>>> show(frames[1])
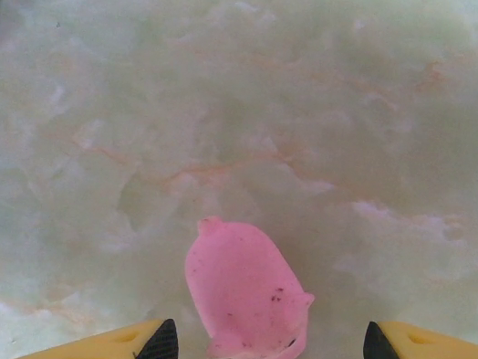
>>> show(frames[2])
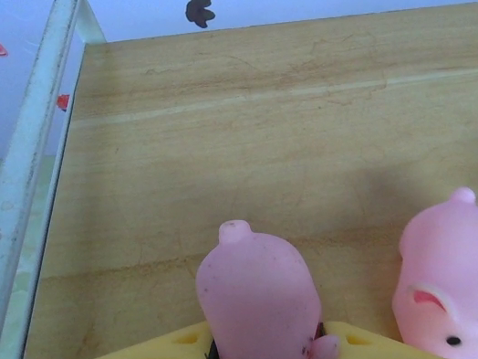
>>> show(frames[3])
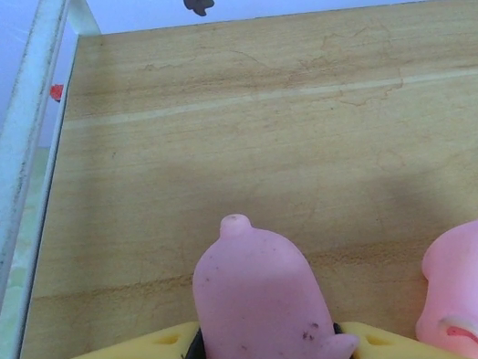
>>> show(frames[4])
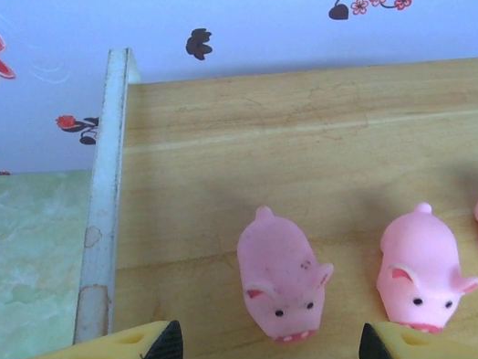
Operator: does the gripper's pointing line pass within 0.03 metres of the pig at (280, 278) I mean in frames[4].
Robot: Yes.
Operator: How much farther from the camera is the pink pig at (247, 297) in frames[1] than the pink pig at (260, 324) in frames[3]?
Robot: 0.026 metres.
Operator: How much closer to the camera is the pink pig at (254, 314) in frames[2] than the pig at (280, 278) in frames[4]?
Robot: 0.052 metres.
